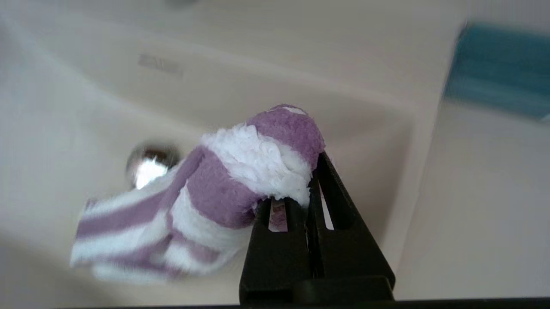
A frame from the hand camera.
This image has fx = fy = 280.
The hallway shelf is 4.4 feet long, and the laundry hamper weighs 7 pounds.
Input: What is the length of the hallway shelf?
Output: The hallway shelf is 4.4 feet long.
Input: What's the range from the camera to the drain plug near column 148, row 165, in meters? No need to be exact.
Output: 0.38 m.
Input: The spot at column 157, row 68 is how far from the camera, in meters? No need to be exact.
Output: 0.33 m.
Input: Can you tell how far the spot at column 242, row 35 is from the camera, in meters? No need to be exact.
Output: 0.28 m.
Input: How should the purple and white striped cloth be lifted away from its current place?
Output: It should be raised slowly and steadily so that its trailing end does not snag on anything.
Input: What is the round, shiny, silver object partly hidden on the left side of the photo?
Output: It is a metal drain plug.
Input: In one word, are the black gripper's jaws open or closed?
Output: Closed
